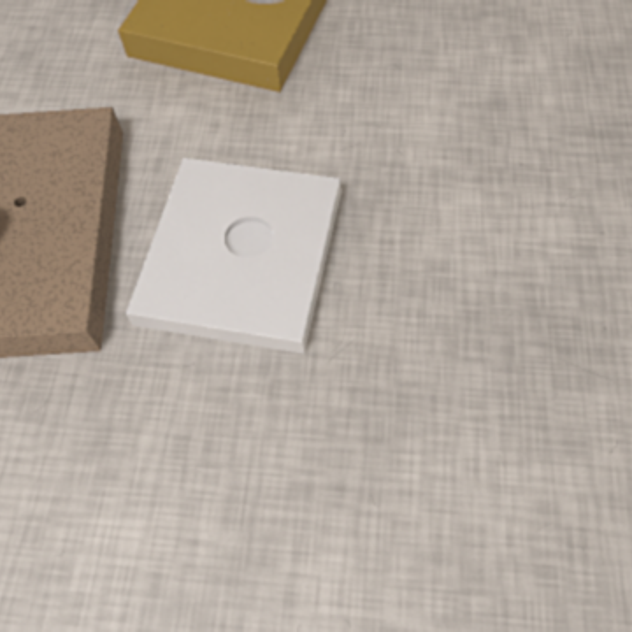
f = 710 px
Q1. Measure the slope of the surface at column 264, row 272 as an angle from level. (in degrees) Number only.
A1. 0

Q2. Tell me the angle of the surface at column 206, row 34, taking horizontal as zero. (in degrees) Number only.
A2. 0

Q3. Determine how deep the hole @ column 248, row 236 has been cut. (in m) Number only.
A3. 0.004

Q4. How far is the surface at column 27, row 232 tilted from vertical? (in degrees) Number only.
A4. 90

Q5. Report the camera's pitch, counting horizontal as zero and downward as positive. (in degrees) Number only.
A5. 62

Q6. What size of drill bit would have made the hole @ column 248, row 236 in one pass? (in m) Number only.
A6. 0.021

